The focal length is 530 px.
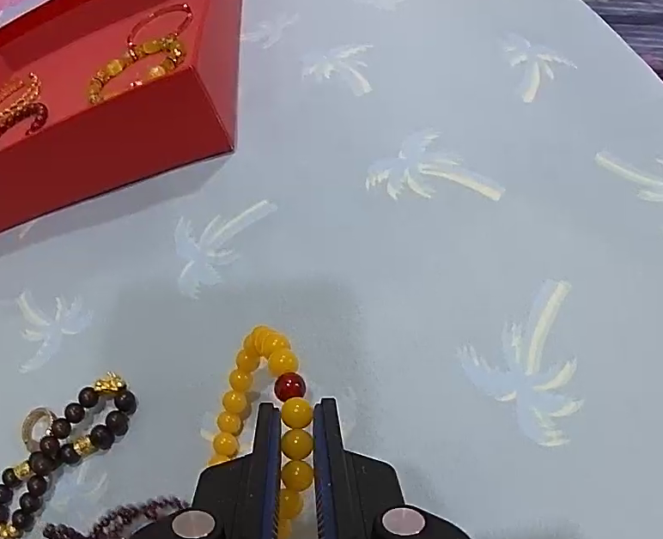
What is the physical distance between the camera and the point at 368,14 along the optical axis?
297 mm

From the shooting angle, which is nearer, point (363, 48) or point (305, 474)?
point (305, 474)

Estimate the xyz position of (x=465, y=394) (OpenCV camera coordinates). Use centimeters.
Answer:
(4.1, 3.7, 15.5)

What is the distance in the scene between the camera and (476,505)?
0.444 feet

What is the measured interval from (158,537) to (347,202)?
158mm

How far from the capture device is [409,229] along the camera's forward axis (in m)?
0.20

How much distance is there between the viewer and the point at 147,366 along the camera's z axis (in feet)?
0.62

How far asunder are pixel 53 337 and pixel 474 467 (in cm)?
17.7

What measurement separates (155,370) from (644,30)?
1.655ft

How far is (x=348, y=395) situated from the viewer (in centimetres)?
16.4

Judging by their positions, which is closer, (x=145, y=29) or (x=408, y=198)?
(x=408, y=198)

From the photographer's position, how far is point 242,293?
0.20 m

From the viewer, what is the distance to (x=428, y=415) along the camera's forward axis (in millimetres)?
154

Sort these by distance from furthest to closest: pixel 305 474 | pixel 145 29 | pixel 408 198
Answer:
pixel 145 29, pixel 408 198, pixel 305 474

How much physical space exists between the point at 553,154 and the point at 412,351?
10.3cm

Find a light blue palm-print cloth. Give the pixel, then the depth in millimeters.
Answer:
(468,228), 190 millimeters

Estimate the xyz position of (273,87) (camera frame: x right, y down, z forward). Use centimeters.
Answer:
(-3.0, -9.6, 27.0)

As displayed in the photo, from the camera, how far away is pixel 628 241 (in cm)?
17.0

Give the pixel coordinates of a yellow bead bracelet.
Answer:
[245, 383]
